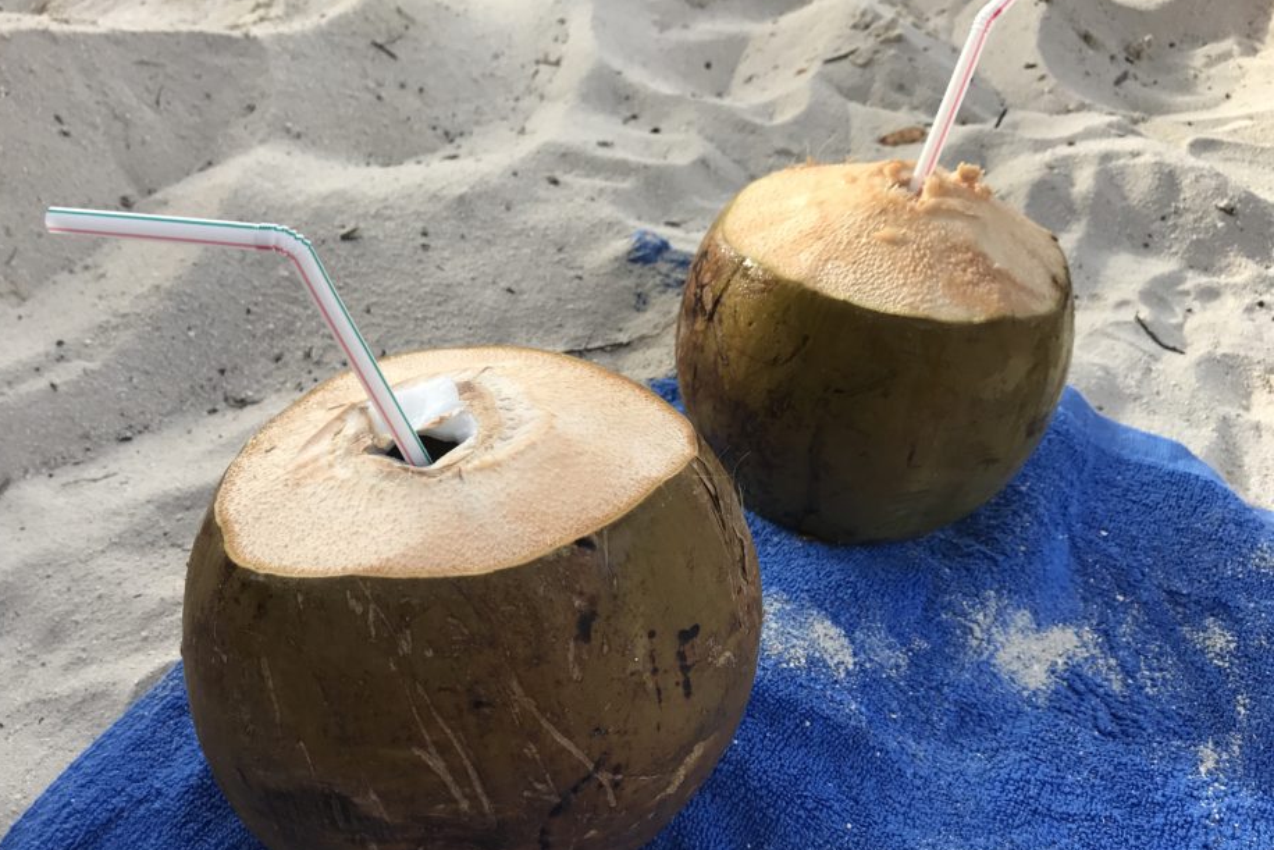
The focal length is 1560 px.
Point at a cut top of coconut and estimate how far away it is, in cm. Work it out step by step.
Position in the image: (470, 488)
Edge pixels: (214, 509), (689, 425)
Apparent span = √((689 − 214)² + (509 − 425)²) = 482 px
Actual span ≈ 14.1 cm
Distance = focal length × actual span / apparent span = 1560 × 14.1 / 482 = 45.6 cm
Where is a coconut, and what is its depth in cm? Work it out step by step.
Position in the image: (468, 635)
Edge pixels: (216, 775), (733, 488)
Apparent span = √((733 − 216)² + (775 − 488)²) = 591 px
Actual span ≈ 16.9 cm
Distance = focal length × actual span / apparent span = 1560 × 16.9 / 591 = 44.6 cm
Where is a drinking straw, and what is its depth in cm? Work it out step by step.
Position in the image: (303, 265)
Edge pixels: (49, 207), (431, 462)
Apparent span = √((431 − 49)² + (462 − 207)²) = 459 px
Actual span ≈ 12.8 cm
Distance = focal length × actual span / apparent span = 1560 × 12.8 / 459 = 43.5 cm
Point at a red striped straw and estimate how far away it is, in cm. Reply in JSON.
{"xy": [982, 38], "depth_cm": 57.8}
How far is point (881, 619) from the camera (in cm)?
63.1
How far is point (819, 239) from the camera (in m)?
0.589
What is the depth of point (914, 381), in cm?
57.2
